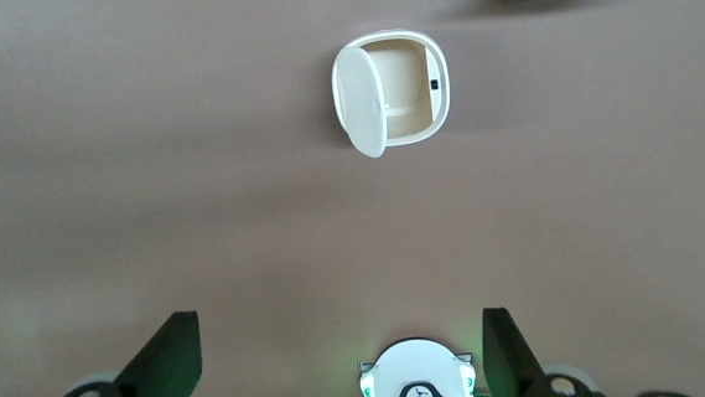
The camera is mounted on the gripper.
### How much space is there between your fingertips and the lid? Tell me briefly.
Distance from the fingertips to the lid: 402 millimetres.

